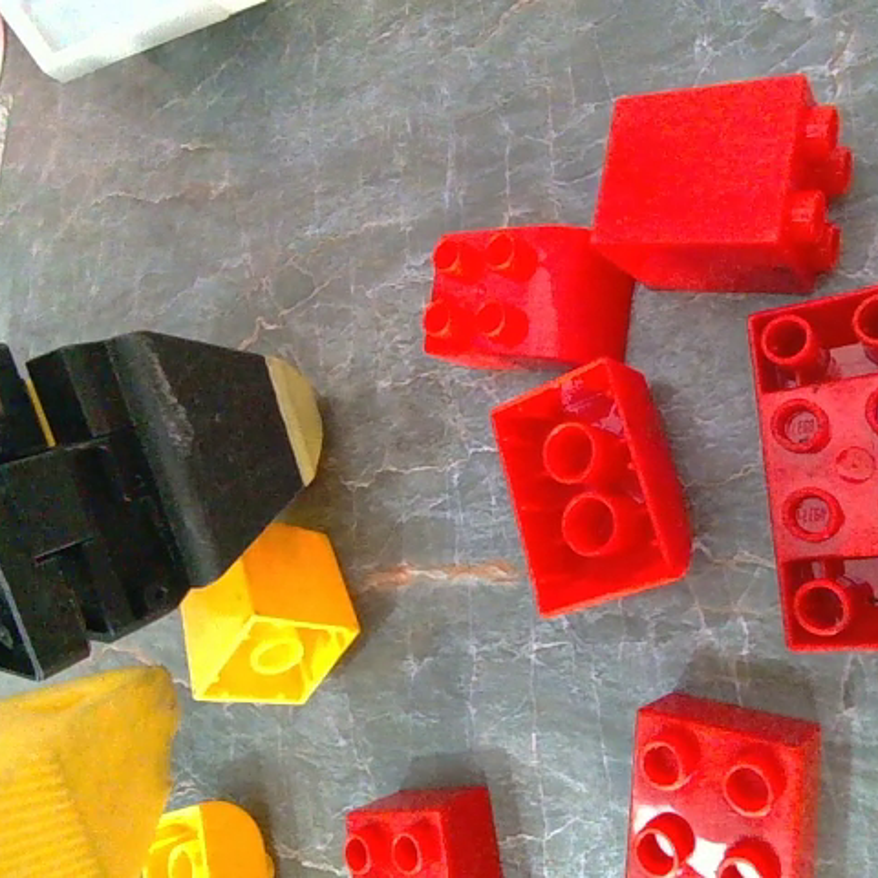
In the camera image, if the gripper moves a little to the left, is it moving away from or toward the yellow lego near (x=269, y=626)?
toward
In an unmirrored copy of the camera image, which side of the red rectangular plastic brick near (x=867, y=503) would the yellow lego near (x=269, y=626) appear on: right or left?
left
